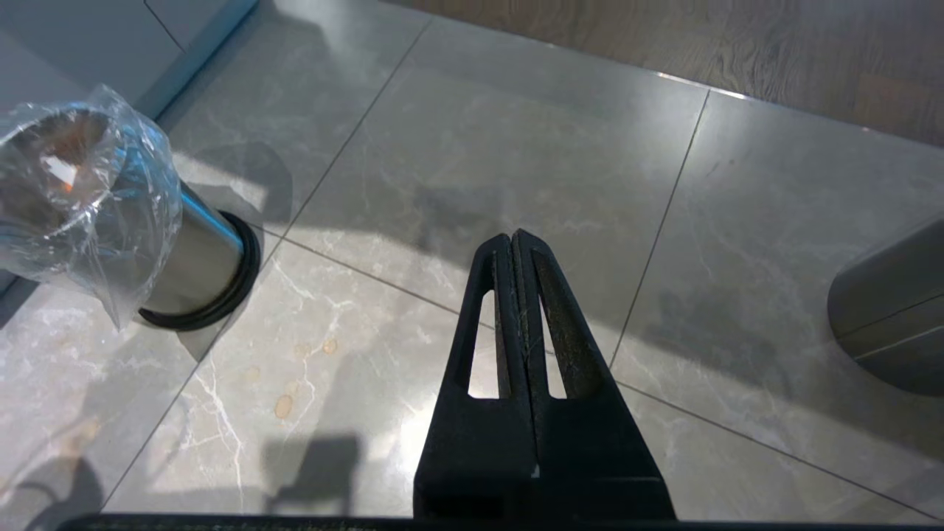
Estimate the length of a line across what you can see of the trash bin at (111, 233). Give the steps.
True size ≈ 21.8 cm
Edge pixels: (83, 290), (162, 133)
Apparent size = sqrt((162 - 83)^2 + (290 - 133)^2) = 176 px
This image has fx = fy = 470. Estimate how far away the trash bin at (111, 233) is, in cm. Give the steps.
Distance = focal length * true size / apparent size = 470 * 21.8 / 176 = 58.2 cm
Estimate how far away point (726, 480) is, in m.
0.635
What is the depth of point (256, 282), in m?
0.806
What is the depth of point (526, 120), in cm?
89.3
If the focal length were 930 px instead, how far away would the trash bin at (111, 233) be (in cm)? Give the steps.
Distance = focal length * true size / apparent size = 930 * 21.8 / 176 = 115.2 cm
